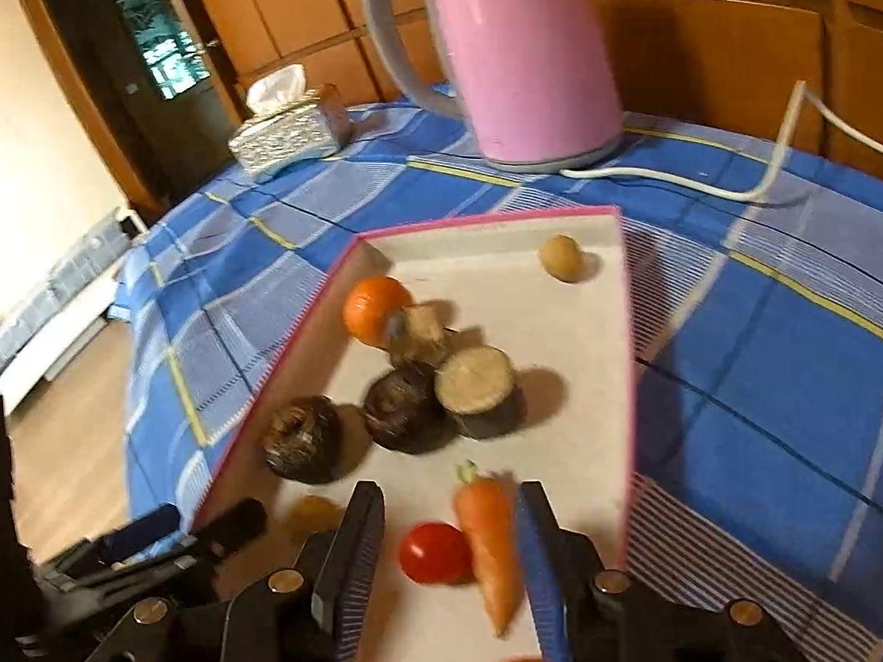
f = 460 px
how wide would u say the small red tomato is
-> 3 cm
